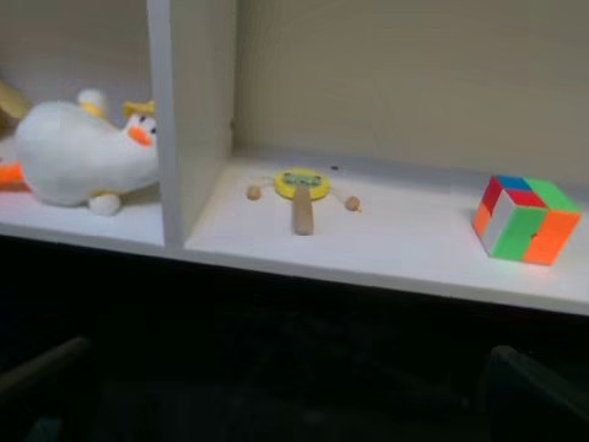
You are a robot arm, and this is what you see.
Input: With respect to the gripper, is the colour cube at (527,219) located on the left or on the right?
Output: For the colour cube at (527,219), it's right.
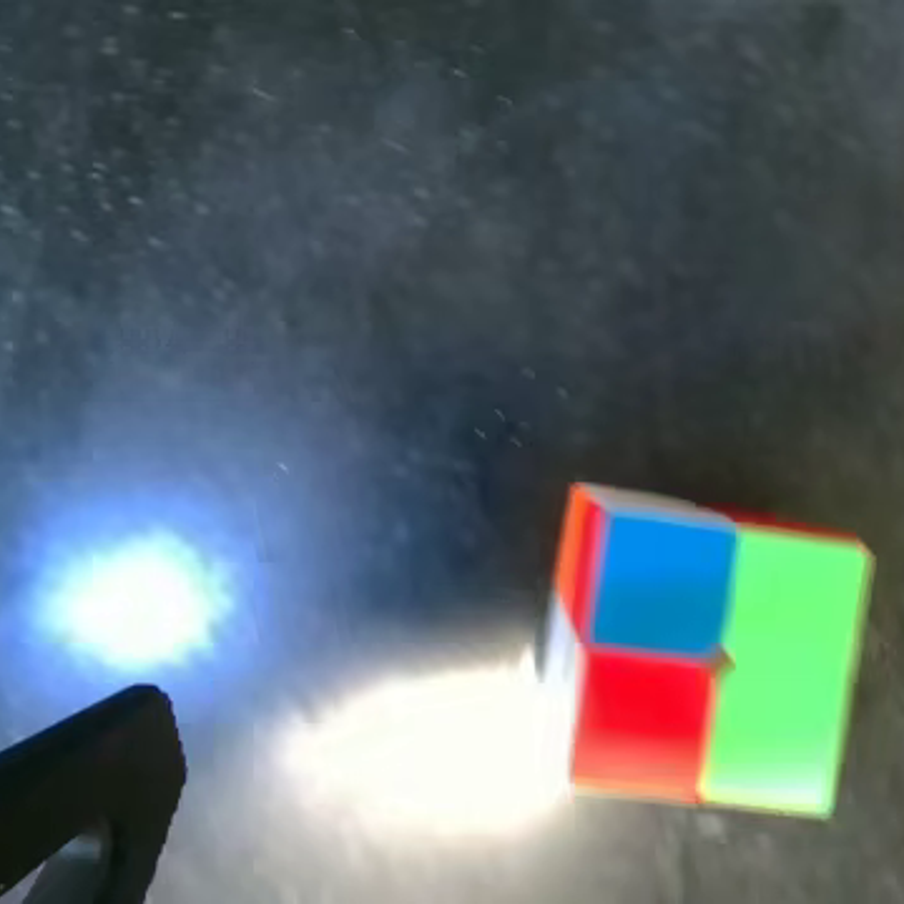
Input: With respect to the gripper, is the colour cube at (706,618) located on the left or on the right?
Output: For the colour cube at (706,618), it's right.
